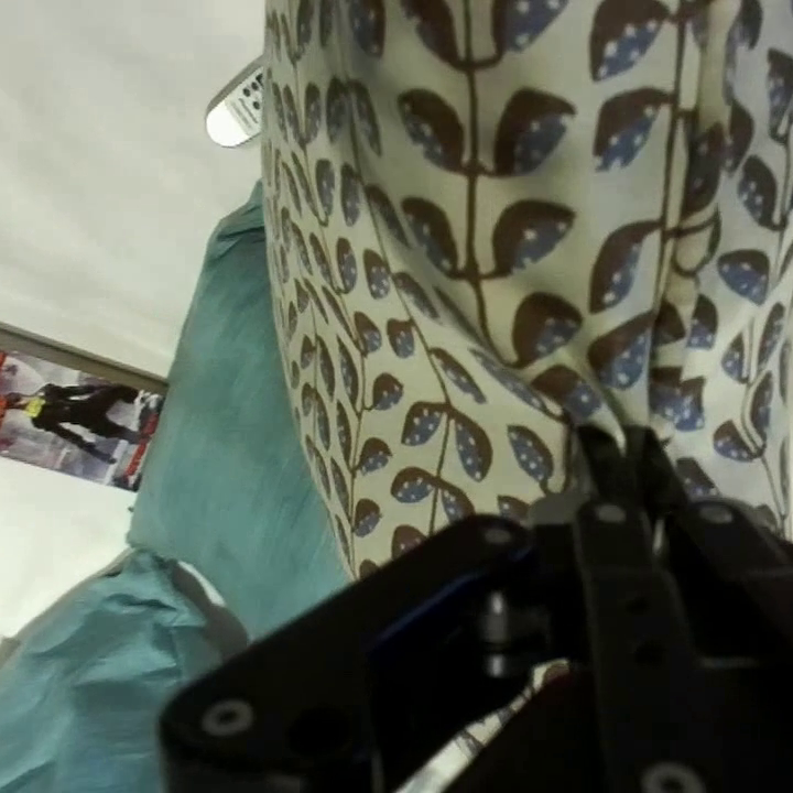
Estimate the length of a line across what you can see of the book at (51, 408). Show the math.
Actual size: about 10.9 cm
Opposite edges: (34, 465), (70, 347)
Apparent size = sqrt((70 - 34)^2 + (465 - 347)^2) = 123 px
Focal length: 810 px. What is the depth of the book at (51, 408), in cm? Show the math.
Distance = focal length * actual size / apparent size = 810 * 10.9 / 123 = 71.8 cm
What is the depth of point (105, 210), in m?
0.654
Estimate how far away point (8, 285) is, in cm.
65.6
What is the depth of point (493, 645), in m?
0.123
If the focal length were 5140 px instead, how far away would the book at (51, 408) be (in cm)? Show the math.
Distance = focal length * actual size / apparent size = 5140 * 10.9 / 123 = 455.5 cm
